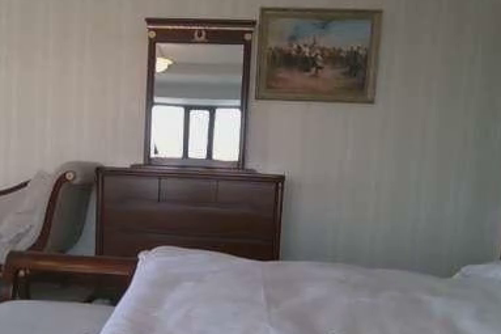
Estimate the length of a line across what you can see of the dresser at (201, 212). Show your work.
Actual span ≈ 110.2 cm
Opposite edges: (97, 210), (280, 215)
Apparent span = √((280 - 97)² + (215 - 210)²) = 183 px
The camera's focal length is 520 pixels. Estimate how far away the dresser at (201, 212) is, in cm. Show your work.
Distance from the camera = focal length · actual span / apparent span = 520 · 110.2 / 183 = 313.1 cm
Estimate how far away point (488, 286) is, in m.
1.437
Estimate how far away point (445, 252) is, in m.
3.483
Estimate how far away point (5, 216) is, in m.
3.476
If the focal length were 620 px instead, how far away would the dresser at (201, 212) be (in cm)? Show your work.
Distance from the camera = focal length · actual span / apparent span = 620 · 110.2 / 183 = 373.4 cm
